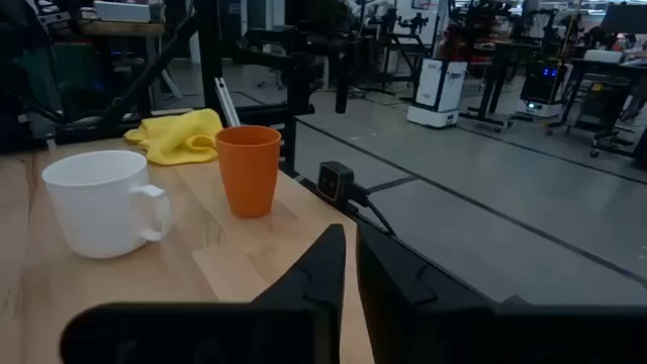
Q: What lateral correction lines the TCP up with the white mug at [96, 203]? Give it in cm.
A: left: 22.2 cm
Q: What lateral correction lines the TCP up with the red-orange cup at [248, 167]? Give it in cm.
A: left: 10.2 cm
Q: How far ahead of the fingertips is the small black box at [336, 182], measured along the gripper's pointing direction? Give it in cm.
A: about 33.0 cm
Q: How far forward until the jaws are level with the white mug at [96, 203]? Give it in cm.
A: about 17.8 cm
